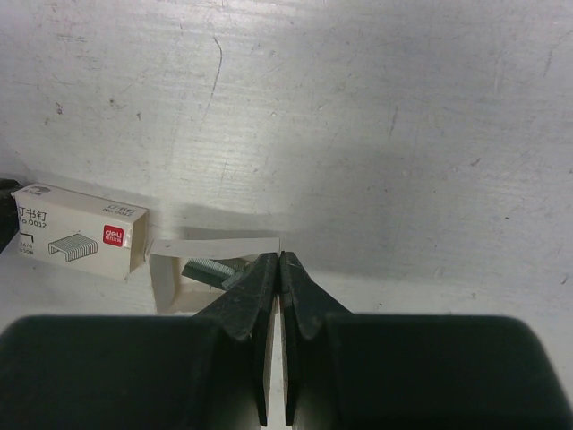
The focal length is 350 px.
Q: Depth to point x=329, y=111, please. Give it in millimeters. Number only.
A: 132
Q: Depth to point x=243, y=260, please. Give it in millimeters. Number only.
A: 146
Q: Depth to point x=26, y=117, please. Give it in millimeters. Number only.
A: 145
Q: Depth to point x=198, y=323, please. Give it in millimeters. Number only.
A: 36
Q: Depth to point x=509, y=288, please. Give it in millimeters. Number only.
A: 157
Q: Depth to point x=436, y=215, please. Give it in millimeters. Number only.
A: 146
